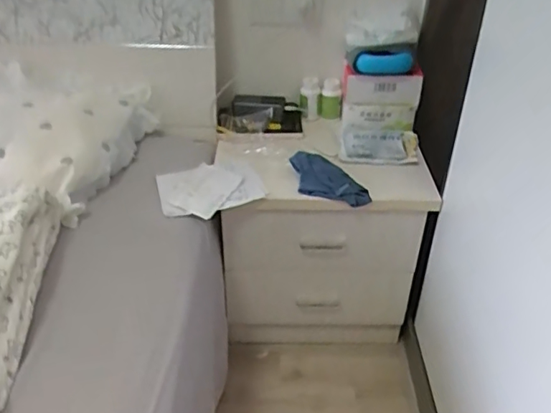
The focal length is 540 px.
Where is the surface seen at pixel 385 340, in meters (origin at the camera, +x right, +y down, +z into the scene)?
(0.277, 0.338, 1.369)

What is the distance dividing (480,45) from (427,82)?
329 mm

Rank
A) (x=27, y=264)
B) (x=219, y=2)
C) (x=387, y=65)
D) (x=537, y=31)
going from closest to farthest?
1. (x=27, y=264)
2. (x=537, y=31)
3. (x=219, y=2)
4. (x=387, y=65)

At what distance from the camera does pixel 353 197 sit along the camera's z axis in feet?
3.67

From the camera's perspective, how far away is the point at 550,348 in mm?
1184

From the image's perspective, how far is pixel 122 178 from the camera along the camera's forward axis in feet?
3.92

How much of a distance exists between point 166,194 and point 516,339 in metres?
0.83

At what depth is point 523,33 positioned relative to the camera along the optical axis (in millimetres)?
956

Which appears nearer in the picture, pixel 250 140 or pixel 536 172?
pixel 536 172

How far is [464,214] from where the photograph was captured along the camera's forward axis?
115.4 cm

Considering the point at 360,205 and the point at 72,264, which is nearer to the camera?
the point at 72,264

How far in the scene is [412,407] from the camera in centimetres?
123.9

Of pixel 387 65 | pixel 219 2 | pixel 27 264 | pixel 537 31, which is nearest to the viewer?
pixel 27 264

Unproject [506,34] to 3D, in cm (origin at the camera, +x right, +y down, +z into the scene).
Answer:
(40.5, -30.2, 95.2)

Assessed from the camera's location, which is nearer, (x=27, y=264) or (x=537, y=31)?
(x=27, y=264)

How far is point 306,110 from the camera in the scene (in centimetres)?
134.7

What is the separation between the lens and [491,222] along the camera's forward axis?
1160 millimetres

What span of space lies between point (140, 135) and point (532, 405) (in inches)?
41.14

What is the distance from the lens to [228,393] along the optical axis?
1.26 meters

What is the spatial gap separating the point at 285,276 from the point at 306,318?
150 mm

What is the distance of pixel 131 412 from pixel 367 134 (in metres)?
0.82

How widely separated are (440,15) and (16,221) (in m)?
0.97

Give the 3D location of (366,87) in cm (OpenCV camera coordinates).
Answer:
(21.4, -28.1, 128.2)
